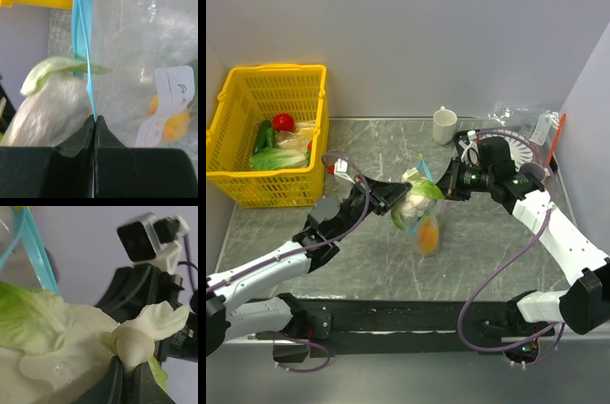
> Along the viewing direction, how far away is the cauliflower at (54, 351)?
14.0 centimetres
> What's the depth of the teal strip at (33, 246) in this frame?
21.0 centimetres
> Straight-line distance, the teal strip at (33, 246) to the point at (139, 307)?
9.9 centimetres
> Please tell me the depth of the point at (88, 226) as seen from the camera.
77.1 centimetres
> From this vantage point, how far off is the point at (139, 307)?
24.3 centimetres
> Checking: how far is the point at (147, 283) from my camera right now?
24.6 centimetres
